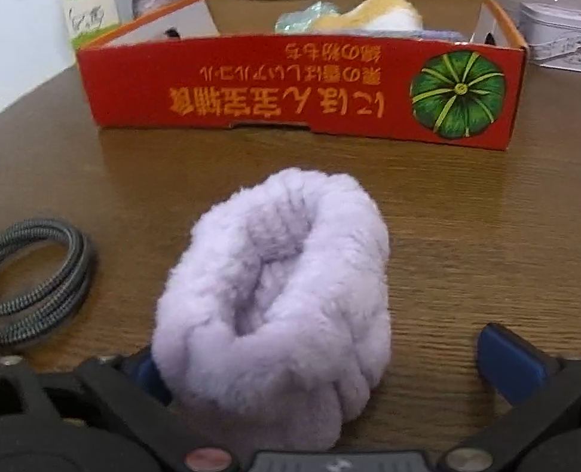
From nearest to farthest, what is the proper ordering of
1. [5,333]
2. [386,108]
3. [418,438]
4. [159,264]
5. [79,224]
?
[418,438]
[5,333]
[159,264]
[79,224]
[386,108]

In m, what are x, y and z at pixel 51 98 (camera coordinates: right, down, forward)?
(-0.284, -0.157, 0.450)

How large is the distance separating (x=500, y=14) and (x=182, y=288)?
0.333 m

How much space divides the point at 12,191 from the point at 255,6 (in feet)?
1.099

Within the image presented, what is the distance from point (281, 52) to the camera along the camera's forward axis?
0.862ft

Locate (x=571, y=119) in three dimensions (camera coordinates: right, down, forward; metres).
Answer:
(0.225, -0.094, 0.298)

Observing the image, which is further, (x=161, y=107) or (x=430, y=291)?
(x=161, y=107)

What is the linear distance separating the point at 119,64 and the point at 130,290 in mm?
193

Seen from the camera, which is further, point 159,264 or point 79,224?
point 79,224

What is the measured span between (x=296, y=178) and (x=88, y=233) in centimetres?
15.3

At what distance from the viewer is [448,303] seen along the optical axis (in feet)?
0.568

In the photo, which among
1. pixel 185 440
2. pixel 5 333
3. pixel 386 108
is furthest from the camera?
pixel 386 108

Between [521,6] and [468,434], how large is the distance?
19.12 inches

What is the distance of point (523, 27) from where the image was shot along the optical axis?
1.362 feet

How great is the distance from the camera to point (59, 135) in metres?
0.357

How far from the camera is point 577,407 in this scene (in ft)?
0.213

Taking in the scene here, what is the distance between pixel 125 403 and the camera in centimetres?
7.2

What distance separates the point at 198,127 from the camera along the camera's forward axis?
321 millimetres

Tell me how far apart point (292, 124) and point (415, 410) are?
213 millimetres

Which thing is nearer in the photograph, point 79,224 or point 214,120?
point 79,224

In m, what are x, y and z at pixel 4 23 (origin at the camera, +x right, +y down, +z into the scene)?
(-0.604, -0.423, 0.696)

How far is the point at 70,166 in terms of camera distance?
0.995 feet

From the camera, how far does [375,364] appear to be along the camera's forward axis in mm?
109
